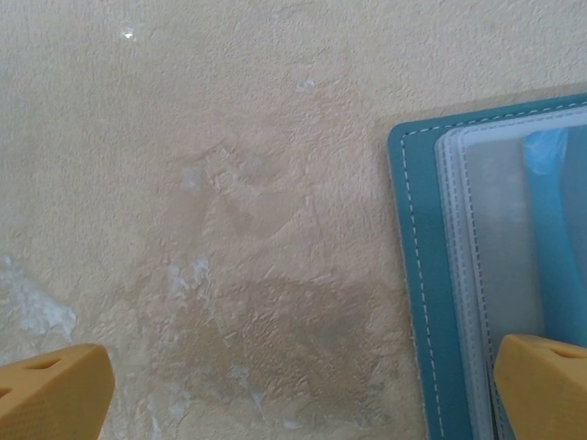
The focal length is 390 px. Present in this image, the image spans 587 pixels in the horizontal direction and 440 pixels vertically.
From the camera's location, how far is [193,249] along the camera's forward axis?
11.9cm

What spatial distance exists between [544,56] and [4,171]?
0.565 ft

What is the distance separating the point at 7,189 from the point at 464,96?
149 mm

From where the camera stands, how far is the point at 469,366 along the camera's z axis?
0.10 meters

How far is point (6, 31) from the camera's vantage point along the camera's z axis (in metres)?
0.13

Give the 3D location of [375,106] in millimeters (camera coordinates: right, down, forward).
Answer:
(24, -33, 111)

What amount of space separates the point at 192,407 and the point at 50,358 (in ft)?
0.16

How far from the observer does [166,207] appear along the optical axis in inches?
4.76

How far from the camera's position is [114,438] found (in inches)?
4.74

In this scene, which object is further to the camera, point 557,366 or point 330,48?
point 330,48

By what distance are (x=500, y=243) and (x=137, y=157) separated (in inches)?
4.30

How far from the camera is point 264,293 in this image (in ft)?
0.38

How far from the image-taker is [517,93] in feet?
0.34

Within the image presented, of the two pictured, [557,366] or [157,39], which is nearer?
[557,366]

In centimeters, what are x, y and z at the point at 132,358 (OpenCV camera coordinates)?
(-5.0, 4.3, 12.1)

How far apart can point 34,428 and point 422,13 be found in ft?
0.44

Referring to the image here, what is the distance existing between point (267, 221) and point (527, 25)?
0.299 ft

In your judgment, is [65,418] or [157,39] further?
[157,39]

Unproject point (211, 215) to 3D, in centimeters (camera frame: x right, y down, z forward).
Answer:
(-2.5, -0.2, 11.8)

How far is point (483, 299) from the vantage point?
10.0 centimetres

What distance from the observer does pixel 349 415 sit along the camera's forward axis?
4.28 inches
